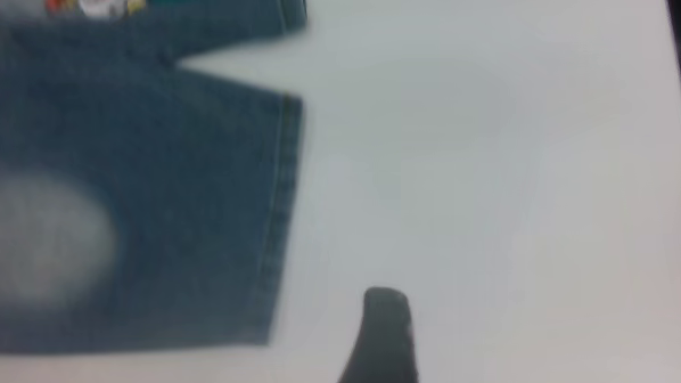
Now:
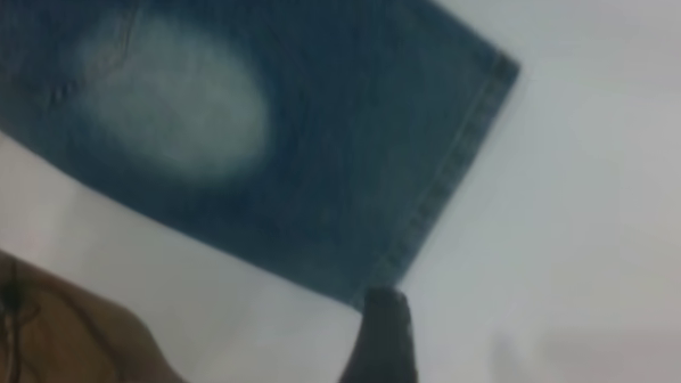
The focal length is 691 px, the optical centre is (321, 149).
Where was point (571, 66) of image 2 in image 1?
[335, 100]
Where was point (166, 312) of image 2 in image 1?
out of view
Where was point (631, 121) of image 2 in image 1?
[392, 125]
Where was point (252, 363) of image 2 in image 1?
out of view
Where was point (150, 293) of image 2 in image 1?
out of view
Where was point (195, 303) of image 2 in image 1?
out of view
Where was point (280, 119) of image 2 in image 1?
[119, 223]
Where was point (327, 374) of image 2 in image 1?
out of view
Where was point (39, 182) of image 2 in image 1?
out of view
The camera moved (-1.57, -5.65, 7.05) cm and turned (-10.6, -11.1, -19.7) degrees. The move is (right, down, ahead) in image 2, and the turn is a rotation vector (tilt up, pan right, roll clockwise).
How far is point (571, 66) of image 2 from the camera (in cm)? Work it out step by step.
In image 1: (335, 100)
Lens distortion: small
Corrected for the turn = (335, 100) rotated by (10.6, 11.1, 19.7) degrees = (511, -1)
Shift in y = -1 - 66 = -67 px
Pixels from centre = -1 - 149 = -150 px
Depth = (focal length * move down - pixels from centre * move ahead) / shift = (691 * (-5.65) - (-150) * 7.05) / (-67) = (-3904.15 - (-1057.5)) / (-67) = -2846.65 / (-67) = 42.5 cm
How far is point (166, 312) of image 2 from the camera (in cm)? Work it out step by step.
In image 1: out of view, so can't triangulate
Estimated depth: about 43.9 cm
